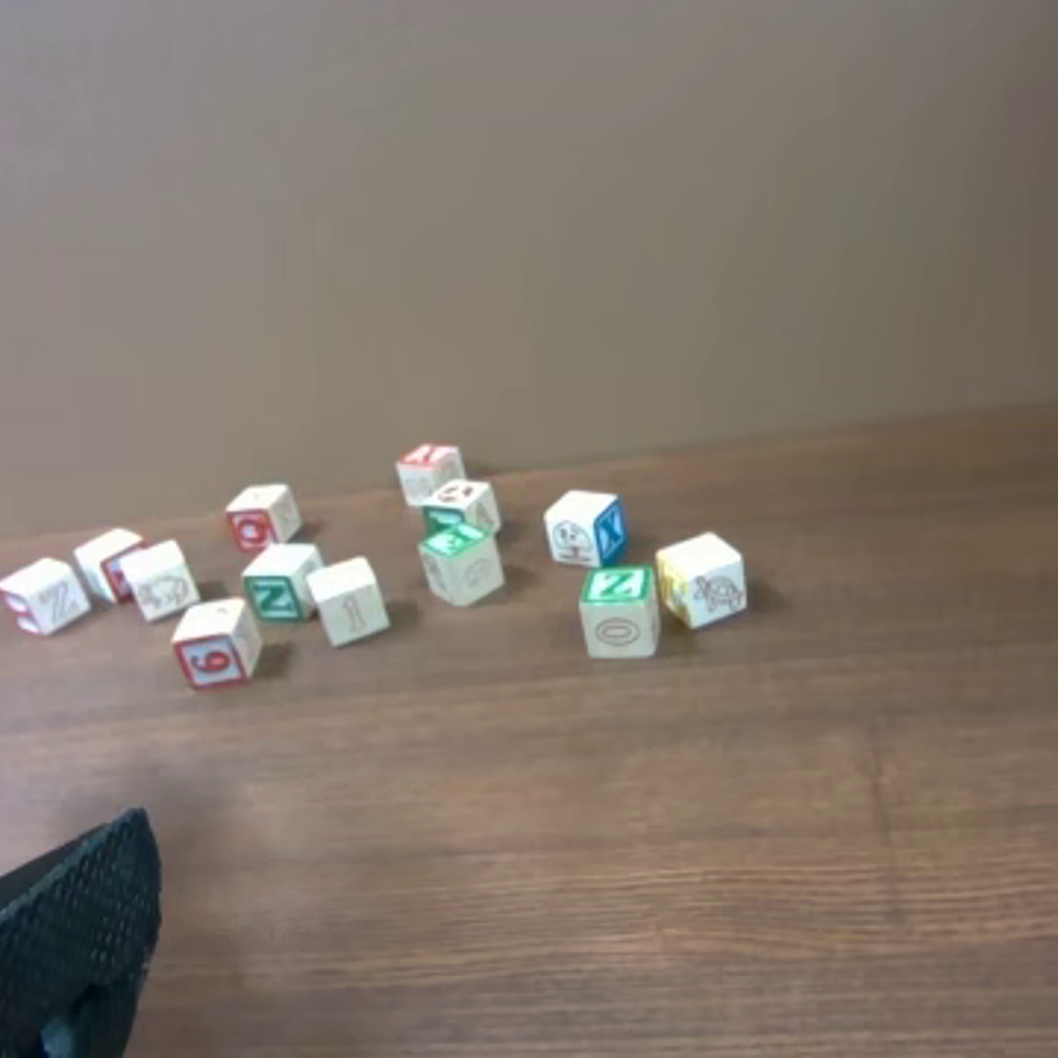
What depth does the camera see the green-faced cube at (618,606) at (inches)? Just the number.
16.7

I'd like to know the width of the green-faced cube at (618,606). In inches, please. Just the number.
1.4

